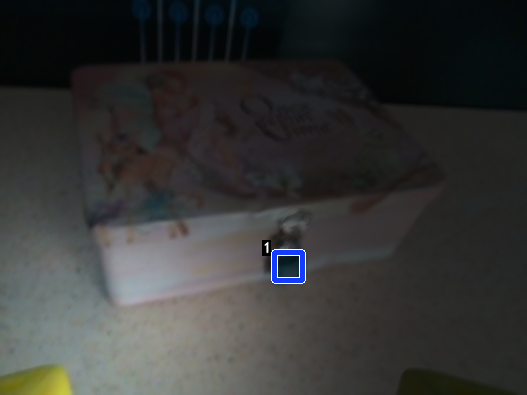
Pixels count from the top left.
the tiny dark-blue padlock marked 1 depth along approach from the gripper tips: 166 millimetres
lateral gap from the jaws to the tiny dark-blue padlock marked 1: right by 37 millimetres
